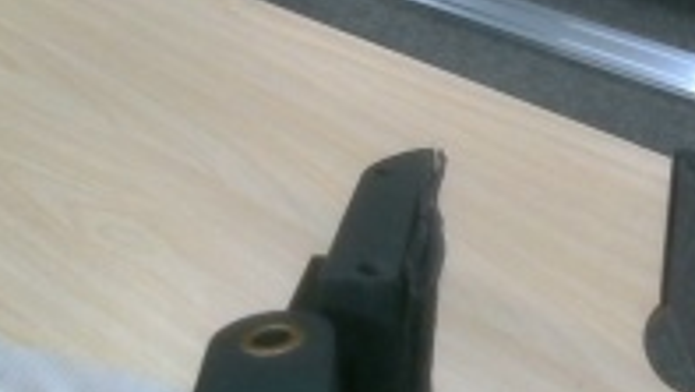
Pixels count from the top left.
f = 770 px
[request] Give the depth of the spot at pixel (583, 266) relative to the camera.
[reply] 0.341 m.
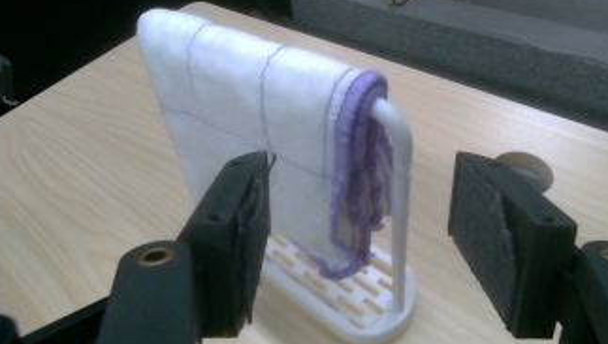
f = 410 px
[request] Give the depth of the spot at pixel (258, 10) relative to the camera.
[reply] 1.538 m.
